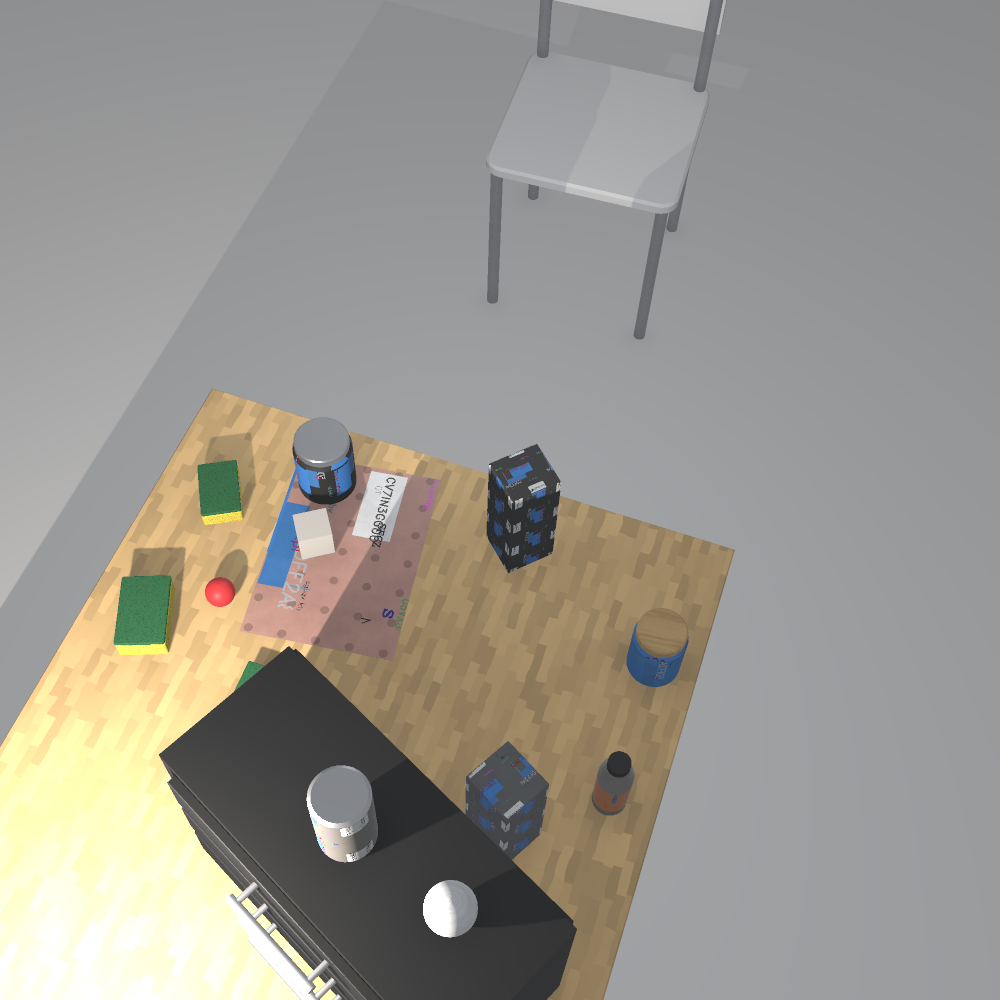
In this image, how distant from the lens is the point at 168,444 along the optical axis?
2.99 m

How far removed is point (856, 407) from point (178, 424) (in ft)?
5.29

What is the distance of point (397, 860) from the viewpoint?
4.550ft

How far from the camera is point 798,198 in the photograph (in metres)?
3.47

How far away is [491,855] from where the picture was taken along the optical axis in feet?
4.57

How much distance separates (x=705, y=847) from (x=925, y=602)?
2.498 feet

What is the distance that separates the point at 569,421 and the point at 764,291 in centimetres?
66.0

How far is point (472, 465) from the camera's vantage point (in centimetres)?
298.1

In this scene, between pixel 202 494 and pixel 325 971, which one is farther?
pixel 202 494

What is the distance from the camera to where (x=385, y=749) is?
1453 mm

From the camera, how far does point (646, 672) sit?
69.71 inches

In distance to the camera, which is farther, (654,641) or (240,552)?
(240,552)

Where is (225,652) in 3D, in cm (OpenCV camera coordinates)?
(-38.8, 21.5, 181.9)

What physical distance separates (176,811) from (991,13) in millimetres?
3484

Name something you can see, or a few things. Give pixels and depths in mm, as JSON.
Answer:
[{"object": "ball", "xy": [220, 592], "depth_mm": 1825}, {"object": "box", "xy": [522, 507], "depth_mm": 1757}]

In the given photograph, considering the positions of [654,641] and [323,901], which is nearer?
[323,901]

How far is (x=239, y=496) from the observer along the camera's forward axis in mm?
1921

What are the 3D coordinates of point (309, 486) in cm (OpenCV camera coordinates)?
(-28.3, -2.0, 191.3)
